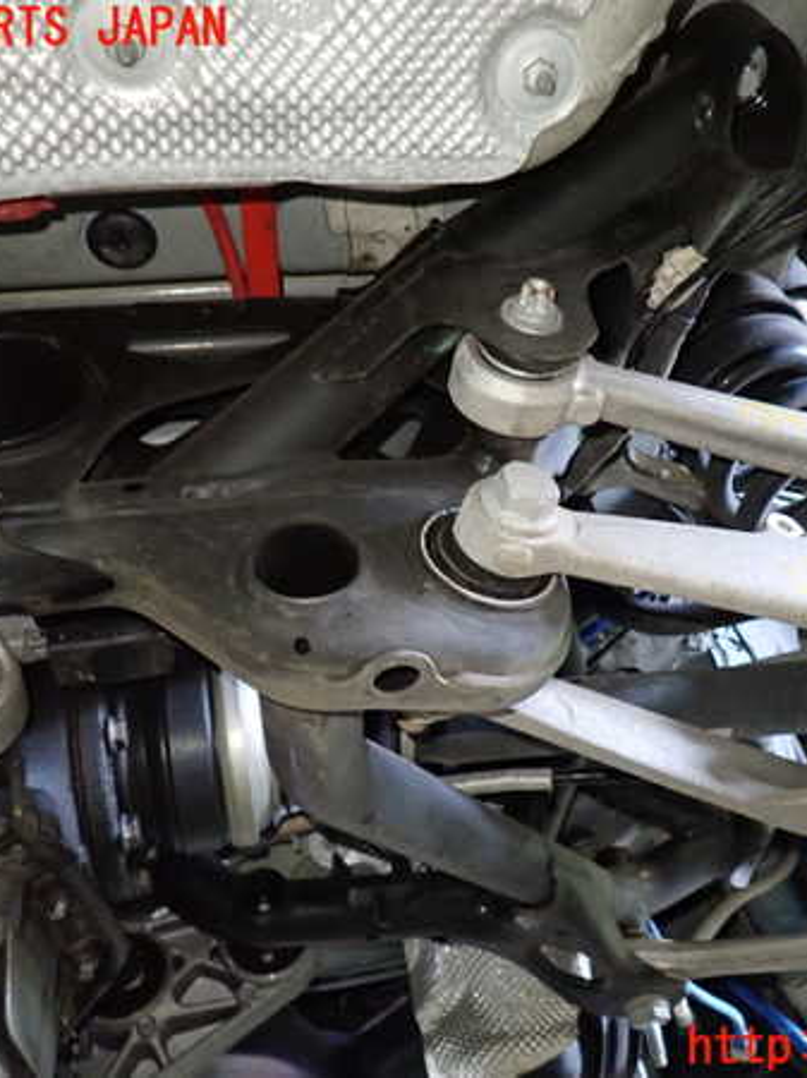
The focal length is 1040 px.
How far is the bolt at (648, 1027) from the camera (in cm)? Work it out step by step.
Edge pixels: (658, 995), (653, 1067)
True size ≈ 4.1 cm
Apparent size = √((658 - 653)² + (1067 - 995)²) = 72 px
Distance from the camera = focal length · true size / apparent size = 1040 · 4.1 / 72 = 59.2 cm
